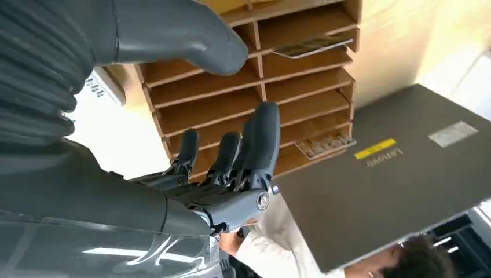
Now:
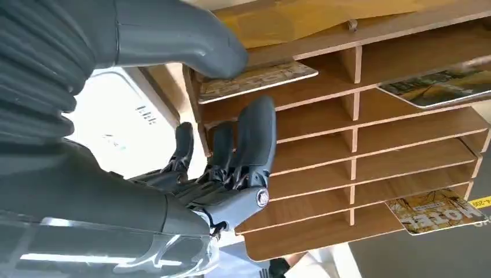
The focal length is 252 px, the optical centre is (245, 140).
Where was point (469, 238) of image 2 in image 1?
[363, 169]
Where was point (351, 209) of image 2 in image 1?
hidden
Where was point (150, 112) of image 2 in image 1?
[98, 82]
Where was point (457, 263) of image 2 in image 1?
[355, 187]
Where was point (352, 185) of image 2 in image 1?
hidden
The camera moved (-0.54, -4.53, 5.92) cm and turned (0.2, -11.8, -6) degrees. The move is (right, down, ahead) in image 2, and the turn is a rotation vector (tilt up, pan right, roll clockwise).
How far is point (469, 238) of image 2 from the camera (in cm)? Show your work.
In image 1: (363, 169)
Lens distortion: small
Corrected for the turn = (363, 169) rotated by (-0.2, 11.8, 6) degrees = (430, 190)
Shift in y = 190 − 238 = -48 px
Pixels from centre = 190 − 140 = 50 px
Depth = (focal length × move down − pixels from centre × move ahead) / shift = (252 × (-4.53) − 50 × 5.92) / (-48) = (-1141.56 − 296) / (-48) = -1437.56 / (-48) = 29.9 cm
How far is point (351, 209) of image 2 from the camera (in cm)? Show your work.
In image 1: hidden, so can't triangulate
Depth ≈ 21.4 cm
